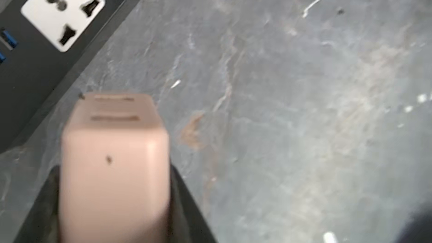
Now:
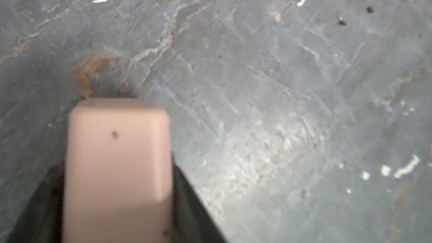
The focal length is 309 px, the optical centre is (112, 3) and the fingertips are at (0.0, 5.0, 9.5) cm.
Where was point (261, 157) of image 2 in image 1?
[327, 132]
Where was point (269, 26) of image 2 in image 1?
[290, 42]
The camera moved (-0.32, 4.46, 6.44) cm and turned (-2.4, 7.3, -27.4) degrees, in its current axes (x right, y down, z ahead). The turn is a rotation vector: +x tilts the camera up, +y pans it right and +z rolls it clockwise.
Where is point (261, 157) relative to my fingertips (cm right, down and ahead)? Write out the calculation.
In image 1: (327, 132)
Lens distortion: small, but non-square pixels can throw off triangulation
Estimated depth ≈ 11.9 cm
Right of the camera ≈ 5.8 cm
Down from the camera ≈ 5.6 cm
Offset = (right, down, depth) - fingertips = (5.8, 5.6, 11.9) - (0.0, 5.0, 9.5) = (5.8, 0.6, 2.4) cm
If I closed now, would that point be between the fingertips? no
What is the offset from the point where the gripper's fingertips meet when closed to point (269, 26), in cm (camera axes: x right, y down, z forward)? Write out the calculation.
In image 1: (290, 42)
Lens distortion: small
Corrected for the turn = (290, 42) rotated by (2.4, -7.3, 27.4) degrees = (209, 91)
Shift in y = 91 - 26 = 65 px
Pixels from centre = 91 - 3 = 88 px
Depth = (focal length · move down - pixels from centre · move ahead) / shift = (309 · 4.46 - 88 · 6.44) / 65 = (1378.14 - 566.72) / 65 = 811.42 / 65 = 12.5 cm
Right of the camera = (x - centre x) · depth / focal length = (269 - 112) · 12.5 / 309 = 6.4 cm
Down from the camera = (y - centre y) · depth / focal length = (26 - 3) · 12.5 / 309 = 0.9 cm
Offset = (right, down, depth) - fingertips = (6.4, 0.9, 12.5) - (0.0, 5.0, 9.5) = (6.4, -4.1, 3.0) cm
If I closed now, would that point be between the fingertips? no
